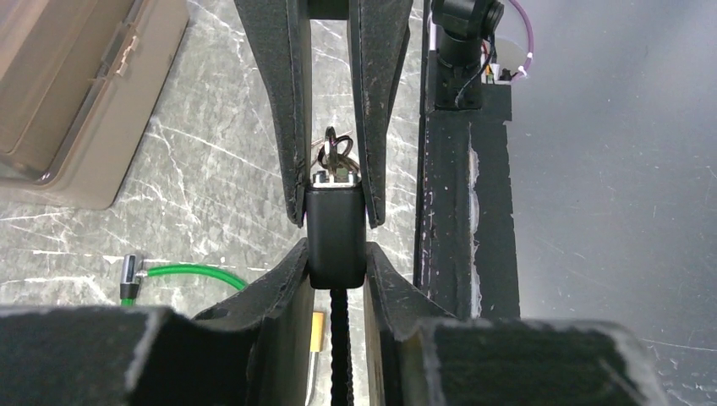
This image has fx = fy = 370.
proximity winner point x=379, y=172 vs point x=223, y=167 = point x=379, y=172
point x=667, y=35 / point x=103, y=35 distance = 839mm
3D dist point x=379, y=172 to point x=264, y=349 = 58mm
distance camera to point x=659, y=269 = 438mm
